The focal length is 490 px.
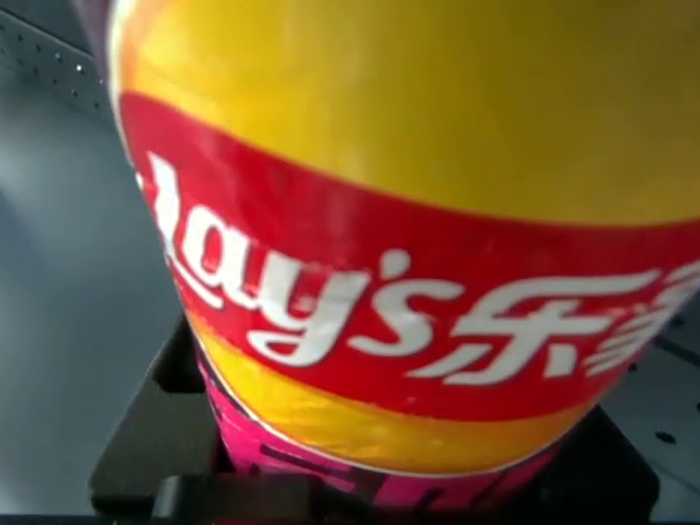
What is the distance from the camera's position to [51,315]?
239mm

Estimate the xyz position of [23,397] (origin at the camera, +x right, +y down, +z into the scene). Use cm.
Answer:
(-14.9, 6.2, 20.9)

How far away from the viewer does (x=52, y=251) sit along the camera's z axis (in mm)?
266

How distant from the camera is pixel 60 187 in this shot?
303 millimetres

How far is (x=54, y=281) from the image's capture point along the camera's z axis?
0.828ft

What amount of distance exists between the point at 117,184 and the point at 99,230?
1.72 inches

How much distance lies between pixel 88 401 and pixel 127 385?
0.058ft

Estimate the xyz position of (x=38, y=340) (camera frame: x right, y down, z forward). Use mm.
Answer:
(-154, 39, 229)

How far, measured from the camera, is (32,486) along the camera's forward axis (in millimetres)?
186

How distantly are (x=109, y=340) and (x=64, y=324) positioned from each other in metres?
0.03

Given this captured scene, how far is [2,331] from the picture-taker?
0.759 ft

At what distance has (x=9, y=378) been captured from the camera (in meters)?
0.21

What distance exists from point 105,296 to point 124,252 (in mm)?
31

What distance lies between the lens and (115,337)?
23.3cm

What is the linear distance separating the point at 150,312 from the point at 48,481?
8.7 centimetres

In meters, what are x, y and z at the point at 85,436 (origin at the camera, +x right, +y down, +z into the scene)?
(-0.114, 0.075, 0.201)

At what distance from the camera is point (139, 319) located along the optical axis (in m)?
0.24
